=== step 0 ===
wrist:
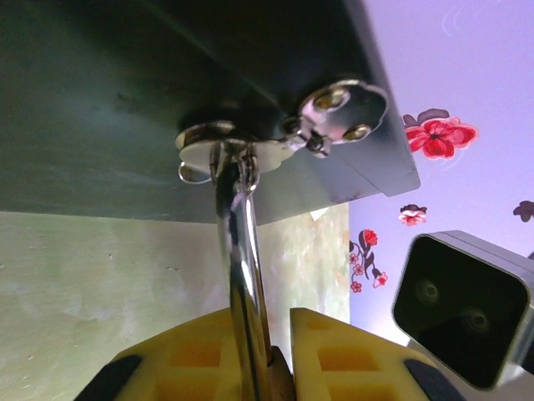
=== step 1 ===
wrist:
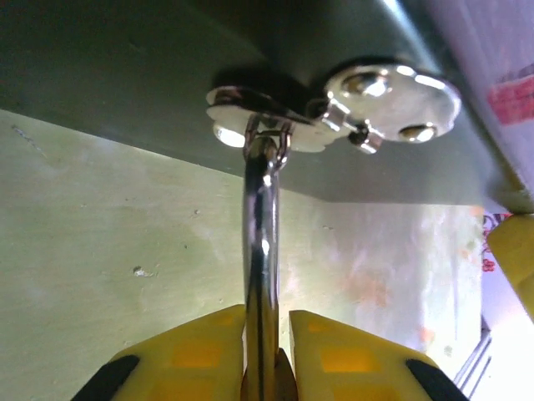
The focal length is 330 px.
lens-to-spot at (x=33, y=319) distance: 7.8 cm
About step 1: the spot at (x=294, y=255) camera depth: 15.1 cm
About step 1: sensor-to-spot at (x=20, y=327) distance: 7.6 cm
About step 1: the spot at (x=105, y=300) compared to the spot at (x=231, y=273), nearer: the spot at (x=105, y=300)
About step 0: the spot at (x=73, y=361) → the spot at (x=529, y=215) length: 60.2 cm
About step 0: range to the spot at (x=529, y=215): 49.4 cm
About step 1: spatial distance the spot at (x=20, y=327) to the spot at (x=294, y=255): 10.3 cm
